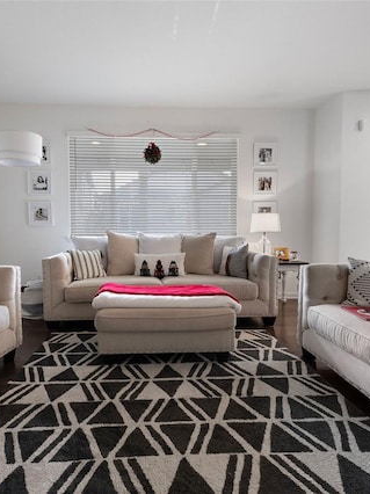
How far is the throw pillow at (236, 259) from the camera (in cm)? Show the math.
Endpoints: (244, 243), (242, 278)
Physical size ≈ 36.0 cm
Size in the image = sqrt((244 - 242)^2 + (278 - 243)^2) = 35 px
Focal length ≈ 340 px
Distance from the camera = focal length * physical size / size in the image = 340 * 36.0 / 35 = 349.7 cm
